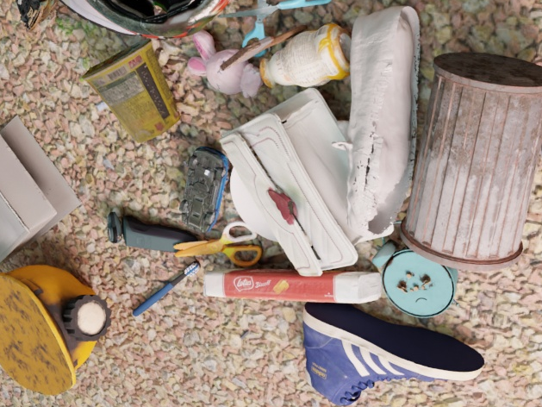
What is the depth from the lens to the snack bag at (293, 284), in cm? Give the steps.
Edges: (203, 284), (382, 288)
Physical span parallel to the image plane: about 23.0 cm
Apparent span = sqrt((382 - 203)^2 + (288 - 284)^2) = 179 px
Focal length: about 790 px
Depth = focal length * physical span / apparent span = 790 * 23.0 / 179 = 101.5 cm
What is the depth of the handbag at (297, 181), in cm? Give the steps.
Edges: (302, 90), (302, 275)
Physical span parallel to the image plane: about 21.6 cm
Apparent span = 275 - 90 = 185 px
Depth = focal length * physical span / apparent span = 790 * 21.6 / 185 = 92.2 cm
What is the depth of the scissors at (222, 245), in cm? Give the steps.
Edges: (174, 245), (260, 259)
Physical span parallel to the image plane: about 11.9 cm
Apparent span = sqrt((260 - 174)^2 + (259 - 245)^2) = 87 px
Depth = focal length * physical span / apparent span = 790 * 11.9 / 87 = 108.1 cm
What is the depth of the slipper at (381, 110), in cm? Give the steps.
Edges: (387, 7), (373, 239)
Physical span parallel to the image plane: about 24.9 cm
Apparent span = sqrt((387 - 373)^2 + (239 - 7)^2) = 232 px
Depth = focal length * physical span / apparent span = 790 * 24.9 / 232 = 84.8 cm
